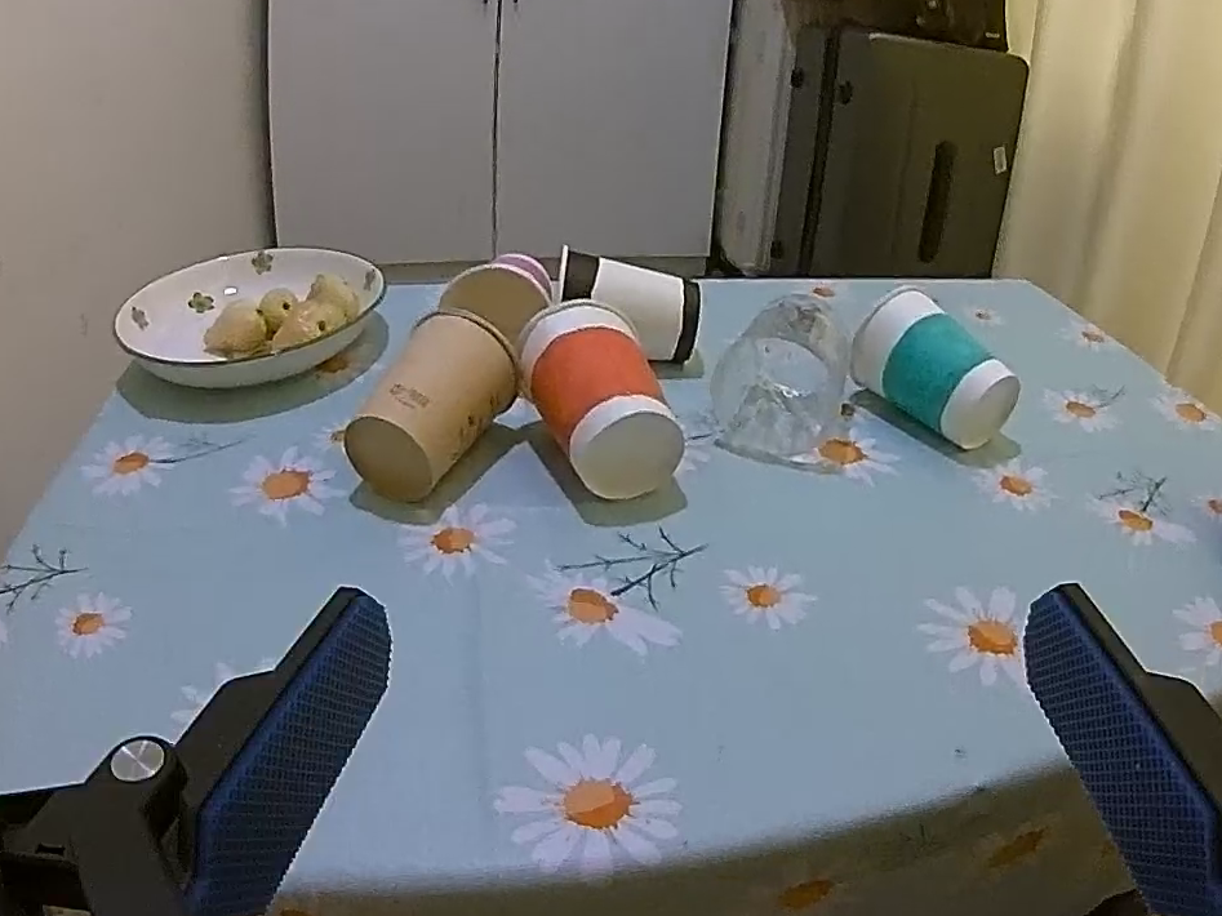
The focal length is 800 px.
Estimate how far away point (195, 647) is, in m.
0.264
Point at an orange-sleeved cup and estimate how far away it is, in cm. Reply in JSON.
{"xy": [590, 381], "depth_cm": 38.3}
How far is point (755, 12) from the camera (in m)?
1.591
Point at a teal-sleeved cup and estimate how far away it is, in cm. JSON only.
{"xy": [912, 352], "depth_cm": 46.9}
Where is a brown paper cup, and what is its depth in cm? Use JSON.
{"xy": [447, 387], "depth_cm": 37.8}
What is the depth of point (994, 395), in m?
0.447
